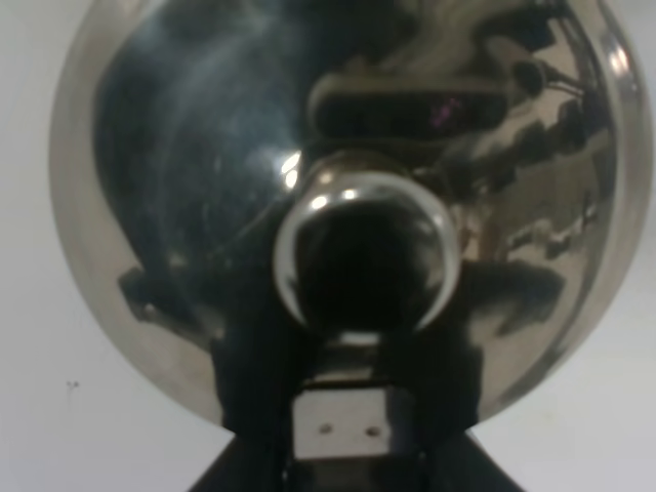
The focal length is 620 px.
3D distance between pixel (560, 435) and pixel (613, 470) (cm): 2.6
3D distance between pixel (619, 469) and pixel (1, 448) (cm): 25.6
depth reading for pixel (613, 470) (cm): 26.2
